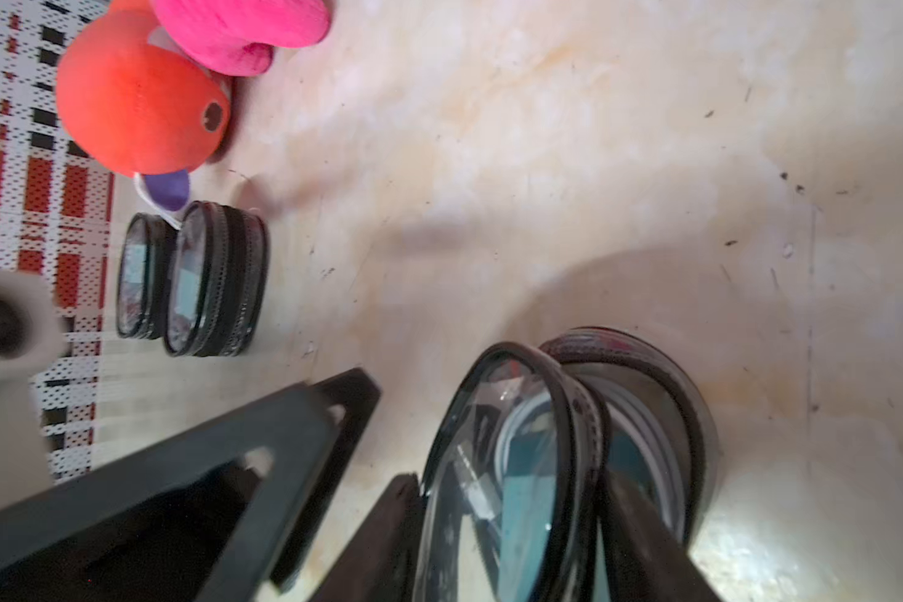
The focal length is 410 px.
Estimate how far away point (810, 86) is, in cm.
12.3
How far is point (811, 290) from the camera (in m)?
0.12
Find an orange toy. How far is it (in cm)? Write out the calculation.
Location: (141, 102)
Opposite edges: (73, 138), (185, 54)
Size in pixels = sqrt((185 - 73)^2 + (138 - 54)^2) = 140 px
Actual size: about 9.6 cm
Depth = focal length * actual size / size in pixels = 410 * 9.6 / 140 = 28.1 cm
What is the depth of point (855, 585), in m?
0.11
